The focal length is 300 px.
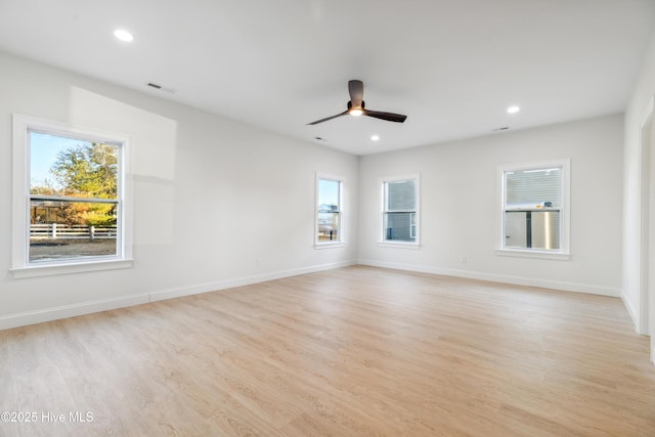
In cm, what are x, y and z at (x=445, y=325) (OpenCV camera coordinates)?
(130, 118, 336)

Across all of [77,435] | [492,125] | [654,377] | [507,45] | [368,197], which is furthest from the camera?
[368,197]

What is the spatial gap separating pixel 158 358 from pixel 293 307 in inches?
69.7

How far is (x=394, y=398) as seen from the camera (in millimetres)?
1995

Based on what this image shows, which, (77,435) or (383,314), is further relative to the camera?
(383,314)

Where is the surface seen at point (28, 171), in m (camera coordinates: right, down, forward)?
(-3.22, -0.51, 3.29)

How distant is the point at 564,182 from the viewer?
201 inches

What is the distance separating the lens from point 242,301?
4.28 meters

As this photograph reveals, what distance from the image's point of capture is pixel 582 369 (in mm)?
2396

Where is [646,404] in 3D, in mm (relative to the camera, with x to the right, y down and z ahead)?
(2030, 1186, 1941)

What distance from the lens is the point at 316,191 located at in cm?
668

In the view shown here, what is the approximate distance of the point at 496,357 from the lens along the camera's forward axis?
2.60 meters

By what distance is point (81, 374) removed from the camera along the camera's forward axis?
226cm

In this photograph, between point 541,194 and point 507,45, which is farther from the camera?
point 541,194

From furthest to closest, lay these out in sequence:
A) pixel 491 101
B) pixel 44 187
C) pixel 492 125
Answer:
pixel 492 125, pixel 491 101, pixel 44 187

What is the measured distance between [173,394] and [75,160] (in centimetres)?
321

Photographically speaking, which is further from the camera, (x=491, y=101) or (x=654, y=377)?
(x=491, y=101)

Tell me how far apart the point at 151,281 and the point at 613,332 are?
5.52m

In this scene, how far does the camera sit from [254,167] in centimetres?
548

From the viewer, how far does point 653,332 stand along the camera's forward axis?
8.08 feet

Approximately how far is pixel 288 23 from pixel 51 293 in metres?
3.80

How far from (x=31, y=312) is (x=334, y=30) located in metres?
4.24

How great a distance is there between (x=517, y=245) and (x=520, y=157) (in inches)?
63.6
